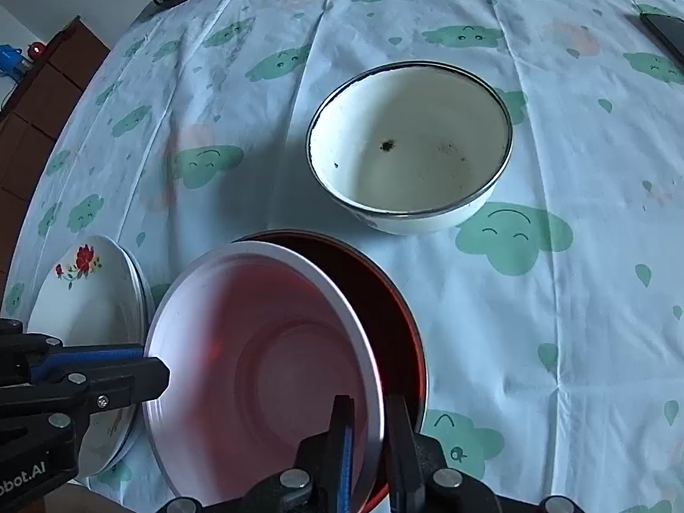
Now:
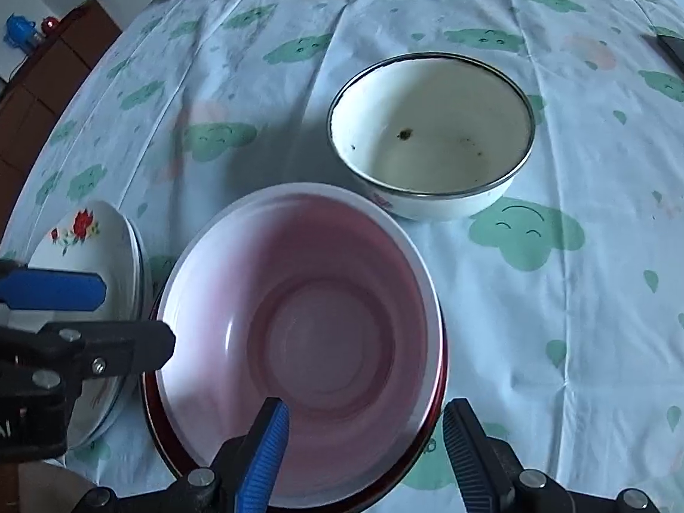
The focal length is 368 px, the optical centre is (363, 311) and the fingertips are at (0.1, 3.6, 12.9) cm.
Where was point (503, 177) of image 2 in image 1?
[483, 187]
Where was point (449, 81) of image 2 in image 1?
[425, 89]
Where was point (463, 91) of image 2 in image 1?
[441, 97]
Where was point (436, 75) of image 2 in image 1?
[412, 84]
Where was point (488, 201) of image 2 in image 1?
[472, 209]
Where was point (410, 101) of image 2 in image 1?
[389, 113]
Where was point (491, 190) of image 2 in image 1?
[472, 202]
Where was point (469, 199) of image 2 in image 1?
[451, 213]
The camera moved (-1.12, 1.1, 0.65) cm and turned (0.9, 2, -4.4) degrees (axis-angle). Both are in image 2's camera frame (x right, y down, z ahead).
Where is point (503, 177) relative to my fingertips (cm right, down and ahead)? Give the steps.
In image 1: (483, 187)
Lens distortion: too large to triangulate
Estimated depth ≈ 14.5 cm
Right of the camera ≈ 6.1 cm
Down from the camera ≈ -5.9 cm
From the fingertips = (right, down, depth) − fingertips = (6.1, -5.9, 14.5) − (0.1, 3.6, 12.9) = (6.0, -9.5, 1.6) cm
Between the fingers? no
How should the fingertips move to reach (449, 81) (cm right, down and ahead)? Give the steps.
In image 1: (425, 89)
Lens distortion: too large to triangulate
Estimated depth ≈ 18.4 cm
Right of the camera ≈ 5.1 cm
Down from the camera ≈ -13.7 cm
From the fingertips = (right, down, depth) − fingertips = (5.1, -13.7, 18.4) − (0.1, 3.6, 12.9) = (5.0, -17.3, 5.5) cm
Between the fingers? no
